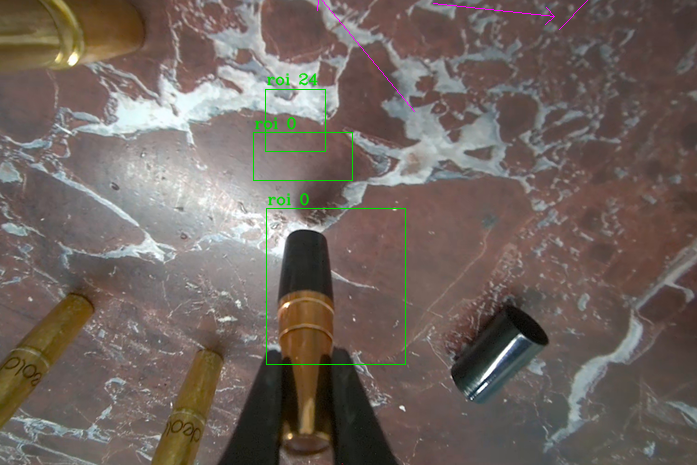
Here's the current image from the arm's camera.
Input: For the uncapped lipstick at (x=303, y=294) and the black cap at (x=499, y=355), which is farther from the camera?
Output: The black cap
